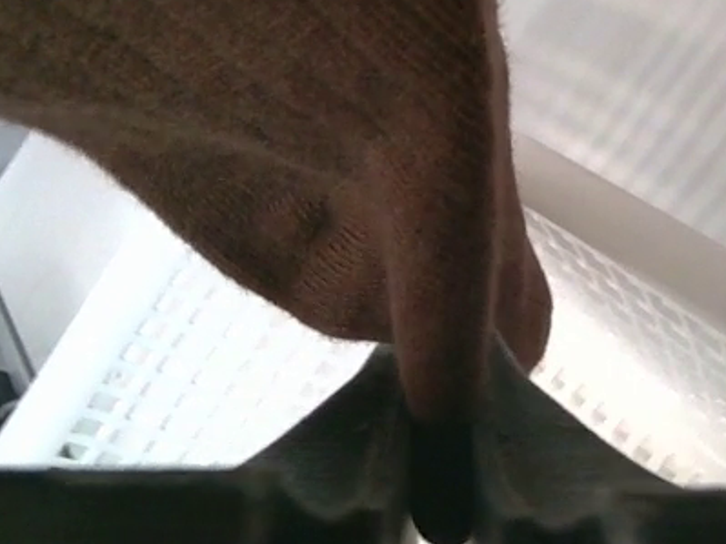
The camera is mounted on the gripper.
Operator: distance between the surface at 610,222 and the surface at 228,261? Roughly is fine.
Robot: around 93 mm
Operator: Give me the range from the camera to the surface at 574,155. Roughly is fine.
Robot: around 298 mm
Operator: Report the depth value at the surface at 452,0. Roughly is fine.
Robot: around 71 mm
Operator: Estimate the true distance between the surface at 574,155 and the surface at 75,339. Roughly is fine.
Robot: around 191 mm
Operator: Estimate depth: the surface at 279,217. Roughly is fine.
Robot: around 102 mm
Operator: Please report the distance between the lens and the surface at 228,261. Roughly is fine.
Robot: around 107 mm
Operator: Camera-wise, the surface at 121,459 or the surface at 610,222, which is closer?
Robot: the surface at 610,222
